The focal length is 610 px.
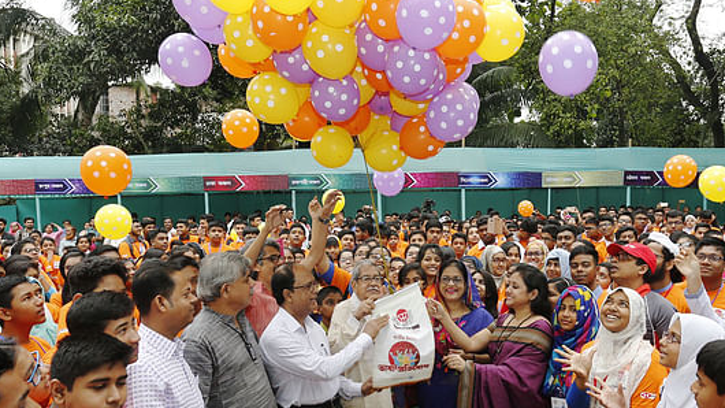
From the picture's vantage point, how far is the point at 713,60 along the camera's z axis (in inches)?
754

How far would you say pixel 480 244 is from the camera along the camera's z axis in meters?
8.52

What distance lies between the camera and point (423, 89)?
4.14 meters

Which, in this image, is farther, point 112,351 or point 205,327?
point 205,327

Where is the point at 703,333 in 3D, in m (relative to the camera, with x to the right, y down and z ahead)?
(1.31, 0.50, 2.27)

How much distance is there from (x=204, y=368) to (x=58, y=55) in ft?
58.0

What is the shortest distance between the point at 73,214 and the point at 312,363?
16.3m

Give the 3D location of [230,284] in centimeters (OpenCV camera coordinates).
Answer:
(-59, 36, 278)

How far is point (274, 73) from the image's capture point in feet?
15.9

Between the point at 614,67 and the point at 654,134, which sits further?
the point at 654,134

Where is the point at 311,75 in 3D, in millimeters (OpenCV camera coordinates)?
(-367, -924, 4513)

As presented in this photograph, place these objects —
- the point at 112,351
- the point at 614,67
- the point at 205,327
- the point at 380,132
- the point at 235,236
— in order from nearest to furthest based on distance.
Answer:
the point at 112,351 → the point at 205,327 → the point at 380,132 → the point at 235,236 → the point at 614,67

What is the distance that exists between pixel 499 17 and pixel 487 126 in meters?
14.8

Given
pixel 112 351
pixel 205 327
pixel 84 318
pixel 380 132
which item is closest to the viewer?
pixel 112 351

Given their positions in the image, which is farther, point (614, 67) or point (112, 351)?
point (614, 67)

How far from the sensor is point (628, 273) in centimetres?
355

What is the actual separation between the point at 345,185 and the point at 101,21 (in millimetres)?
7587

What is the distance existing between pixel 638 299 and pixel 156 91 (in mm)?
19689

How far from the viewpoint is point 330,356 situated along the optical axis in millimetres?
3098

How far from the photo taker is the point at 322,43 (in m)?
4.06

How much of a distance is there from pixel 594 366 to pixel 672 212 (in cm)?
845

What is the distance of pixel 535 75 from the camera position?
17426 millimetres

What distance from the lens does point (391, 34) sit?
4002 millimetres
